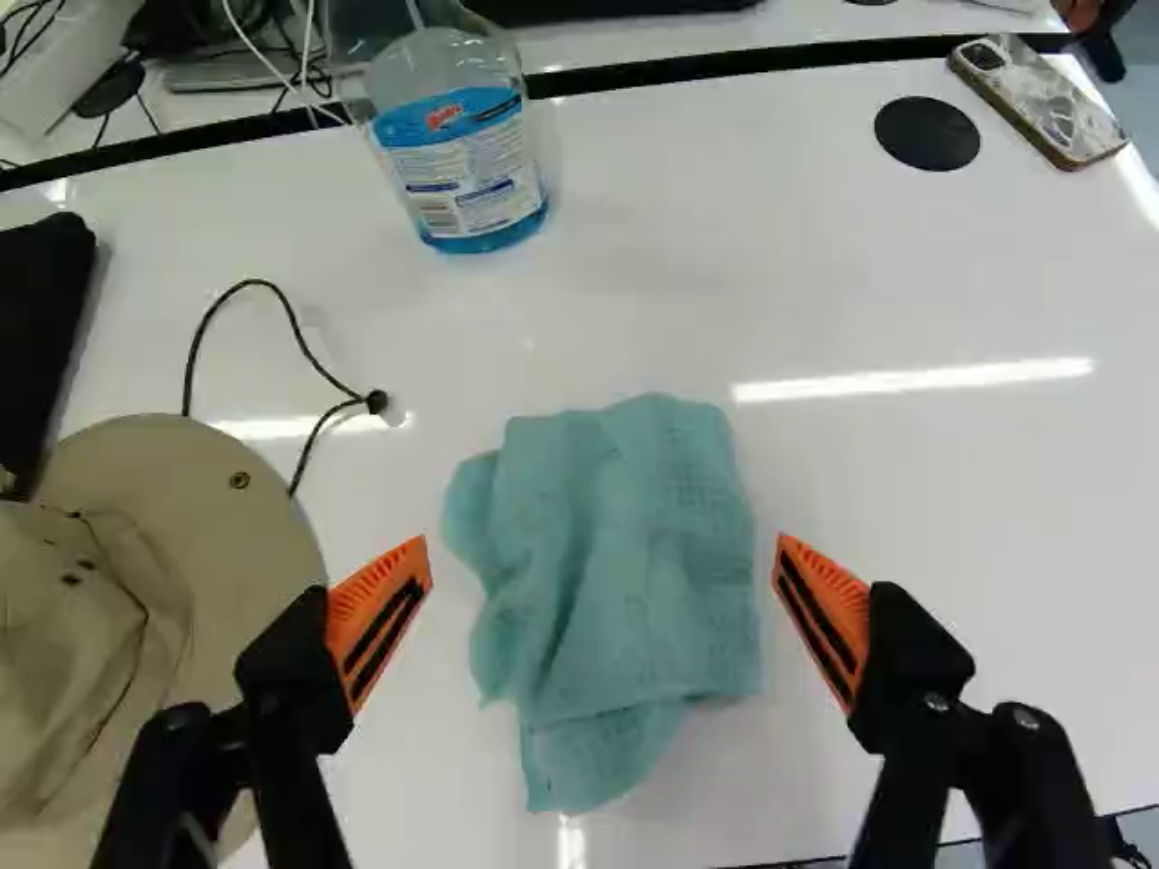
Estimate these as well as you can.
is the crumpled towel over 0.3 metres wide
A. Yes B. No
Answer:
B
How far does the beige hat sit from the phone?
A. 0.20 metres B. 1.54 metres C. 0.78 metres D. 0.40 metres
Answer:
C
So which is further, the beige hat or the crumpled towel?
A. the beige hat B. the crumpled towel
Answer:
A
